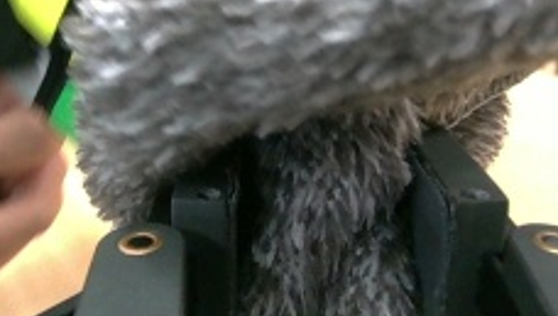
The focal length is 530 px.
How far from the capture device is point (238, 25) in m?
0.065

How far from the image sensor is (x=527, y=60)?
66mm

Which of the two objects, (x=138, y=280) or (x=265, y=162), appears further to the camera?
(x=265, y=162)

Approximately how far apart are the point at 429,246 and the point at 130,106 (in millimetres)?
46

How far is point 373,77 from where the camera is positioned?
0.067m

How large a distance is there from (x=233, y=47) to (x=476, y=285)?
0.150 ft

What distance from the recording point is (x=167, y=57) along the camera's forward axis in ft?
0.221

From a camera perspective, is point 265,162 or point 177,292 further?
point 265,162

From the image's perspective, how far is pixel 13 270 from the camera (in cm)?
33.4

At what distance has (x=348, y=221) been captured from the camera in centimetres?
7.8

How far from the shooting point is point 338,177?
7.8cm

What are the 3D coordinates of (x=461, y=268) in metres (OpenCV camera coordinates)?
(0.025, 0.015, 0.073)

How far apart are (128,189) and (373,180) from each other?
0.036 metres

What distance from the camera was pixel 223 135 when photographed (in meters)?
0.073

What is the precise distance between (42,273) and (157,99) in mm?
294

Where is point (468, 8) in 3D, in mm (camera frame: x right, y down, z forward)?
(22, -18, 61)

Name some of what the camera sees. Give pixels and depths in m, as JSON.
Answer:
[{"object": "cloth", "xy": [392, 40], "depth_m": 0.064}]
